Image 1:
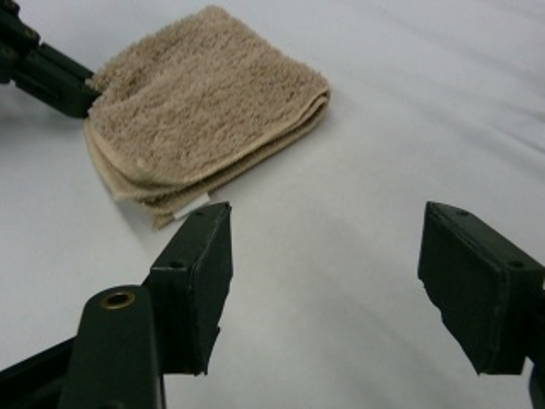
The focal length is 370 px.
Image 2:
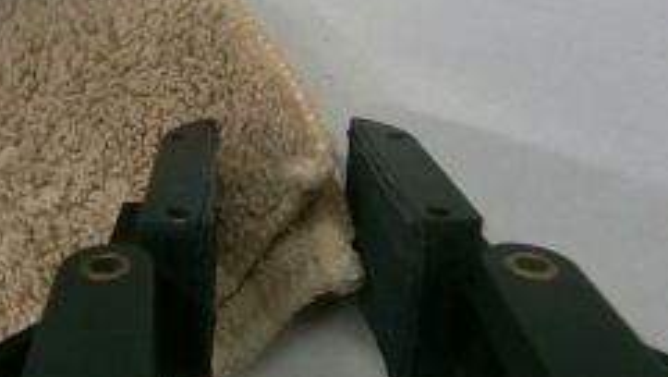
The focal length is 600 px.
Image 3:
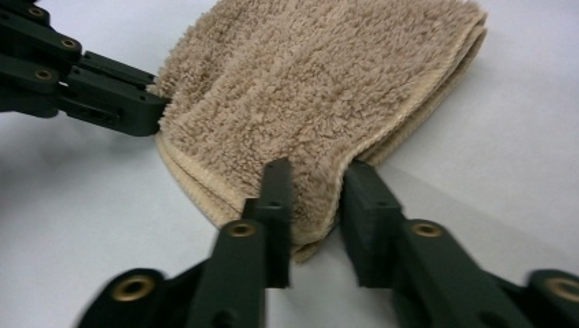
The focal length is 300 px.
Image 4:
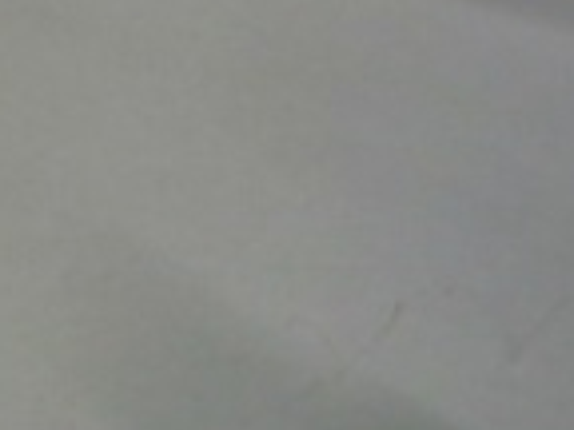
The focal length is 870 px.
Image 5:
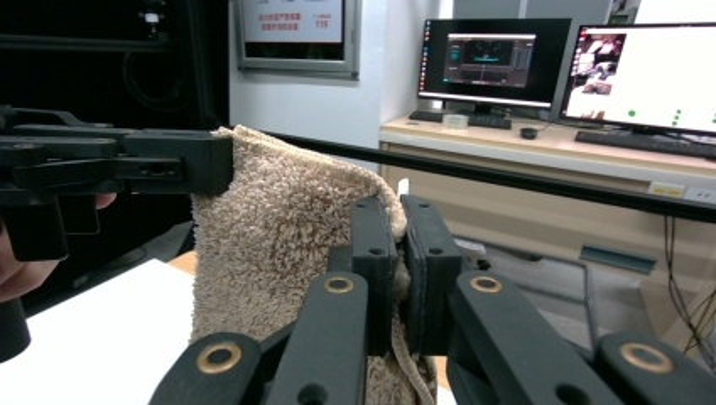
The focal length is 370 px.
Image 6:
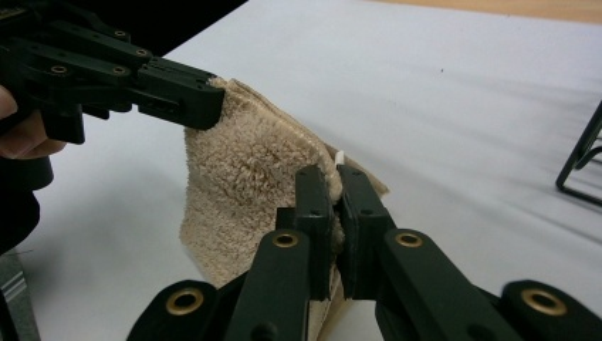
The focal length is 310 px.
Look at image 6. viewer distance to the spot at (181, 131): 341 mm.
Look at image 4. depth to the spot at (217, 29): 202 mm.
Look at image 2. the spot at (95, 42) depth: 118 mm.
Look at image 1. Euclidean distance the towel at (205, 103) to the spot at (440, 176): 139 mm.
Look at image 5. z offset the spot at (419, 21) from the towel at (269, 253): 1476 mm.
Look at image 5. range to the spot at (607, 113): 1385 mm.
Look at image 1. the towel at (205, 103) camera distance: 222 mm.
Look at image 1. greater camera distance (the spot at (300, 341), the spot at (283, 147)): The spot at (283, 147).
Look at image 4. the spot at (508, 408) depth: 144 mm.
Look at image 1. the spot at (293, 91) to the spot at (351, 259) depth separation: 50 mm.
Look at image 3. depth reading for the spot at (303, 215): 94 mm.
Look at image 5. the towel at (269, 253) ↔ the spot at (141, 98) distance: 1537 mm.
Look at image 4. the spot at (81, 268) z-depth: 167 mm.
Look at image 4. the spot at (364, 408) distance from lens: 146 mm.
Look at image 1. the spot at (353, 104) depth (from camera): 221 mm.
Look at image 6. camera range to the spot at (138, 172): 313 mm.
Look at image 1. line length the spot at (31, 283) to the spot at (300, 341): 135 mm.
